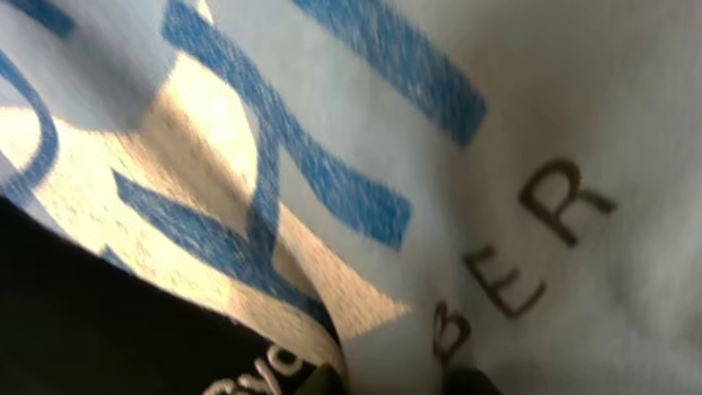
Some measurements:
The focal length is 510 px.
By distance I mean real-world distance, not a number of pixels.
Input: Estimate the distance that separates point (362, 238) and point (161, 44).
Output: 50mm
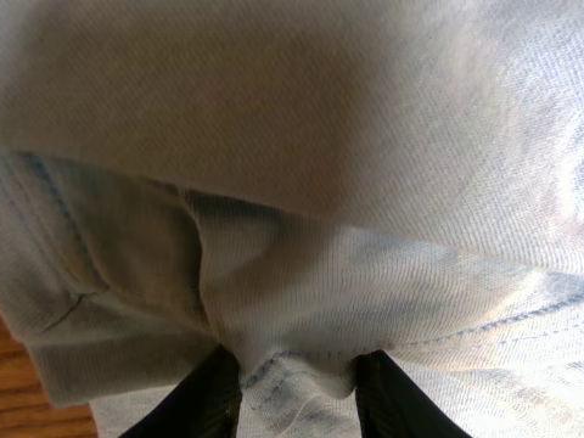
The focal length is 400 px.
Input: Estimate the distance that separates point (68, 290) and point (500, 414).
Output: 114mm
